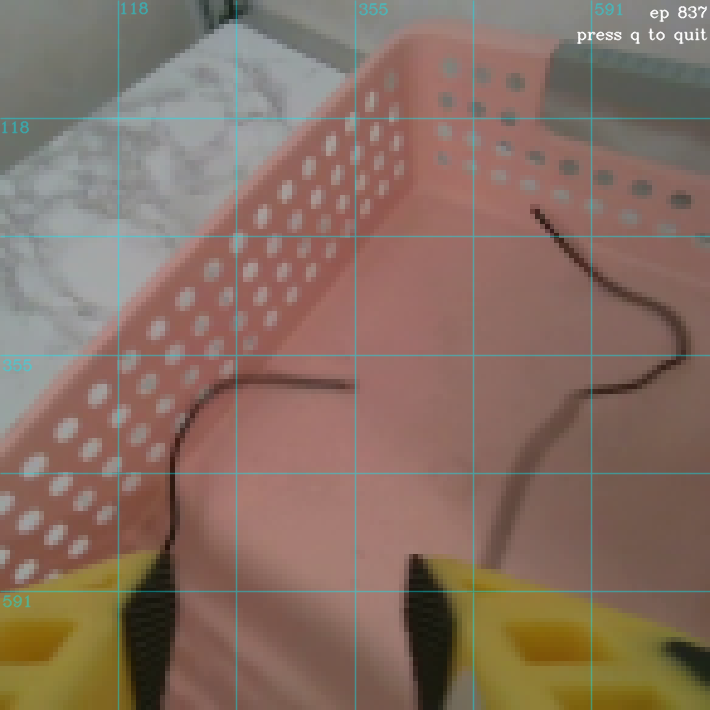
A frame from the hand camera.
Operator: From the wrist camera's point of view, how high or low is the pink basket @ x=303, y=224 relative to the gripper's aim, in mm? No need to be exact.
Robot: up by 18 mm
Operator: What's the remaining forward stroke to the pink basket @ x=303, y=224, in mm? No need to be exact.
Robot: 173 mm
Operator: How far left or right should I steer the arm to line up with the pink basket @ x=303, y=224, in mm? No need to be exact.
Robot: right by 4 mm
